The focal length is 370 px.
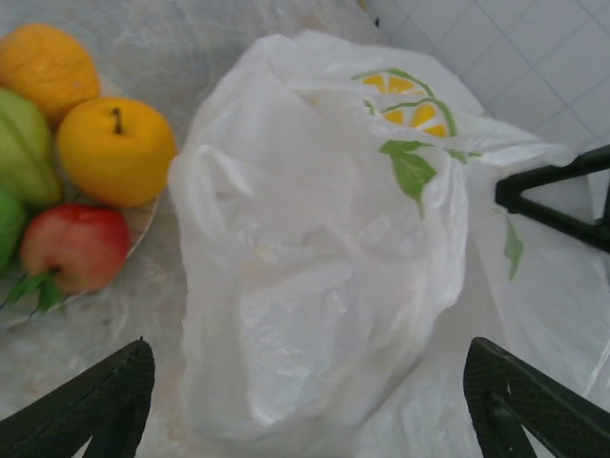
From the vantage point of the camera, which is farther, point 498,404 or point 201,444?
point 201,444

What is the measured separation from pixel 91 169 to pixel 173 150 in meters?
0.06

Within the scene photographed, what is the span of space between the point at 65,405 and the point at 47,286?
7.52 inches

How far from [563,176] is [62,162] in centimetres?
32.2

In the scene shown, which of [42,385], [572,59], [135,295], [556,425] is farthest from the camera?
[572,59]

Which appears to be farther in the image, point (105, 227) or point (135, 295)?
point (135, 295)

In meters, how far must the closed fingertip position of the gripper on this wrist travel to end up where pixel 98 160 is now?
0.22

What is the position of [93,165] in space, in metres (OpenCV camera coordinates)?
(-0.138, -0.043, 0.243)

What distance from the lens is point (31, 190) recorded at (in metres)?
0.25

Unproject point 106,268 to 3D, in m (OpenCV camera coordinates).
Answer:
(-0.126, 0.024, 0.236)

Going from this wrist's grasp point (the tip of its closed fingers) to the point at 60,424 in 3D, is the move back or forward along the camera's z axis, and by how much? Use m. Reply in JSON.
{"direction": "back", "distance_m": 0.033}

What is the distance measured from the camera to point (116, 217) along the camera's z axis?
25.5cm

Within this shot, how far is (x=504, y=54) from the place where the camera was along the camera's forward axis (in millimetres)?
583

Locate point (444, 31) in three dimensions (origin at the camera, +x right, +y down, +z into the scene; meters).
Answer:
(0.241, -0.340, 0.634)

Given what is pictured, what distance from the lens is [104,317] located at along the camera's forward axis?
0.869 feet

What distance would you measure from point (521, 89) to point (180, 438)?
0.65 metres

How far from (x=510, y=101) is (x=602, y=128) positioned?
0.13 m

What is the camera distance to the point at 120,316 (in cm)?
27.0

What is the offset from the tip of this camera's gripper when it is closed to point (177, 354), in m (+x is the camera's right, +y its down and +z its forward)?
(-0.095, 0.058, 0.180)

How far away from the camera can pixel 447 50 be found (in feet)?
2.10

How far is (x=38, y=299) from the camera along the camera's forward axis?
0.736 ft

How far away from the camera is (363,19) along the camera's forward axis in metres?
0.63

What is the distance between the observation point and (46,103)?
0.27 m

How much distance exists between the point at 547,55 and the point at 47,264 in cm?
66.8

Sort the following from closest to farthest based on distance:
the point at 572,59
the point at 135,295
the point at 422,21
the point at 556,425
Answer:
the point at 556,425, the point at 135,295, the point at 572,59, the point at 422,21

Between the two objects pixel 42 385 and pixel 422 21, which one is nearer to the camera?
pixel 42 385

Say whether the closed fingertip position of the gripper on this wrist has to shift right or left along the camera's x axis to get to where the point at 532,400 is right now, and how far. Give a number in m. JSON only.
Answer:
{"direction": "right", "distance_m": 0.041}
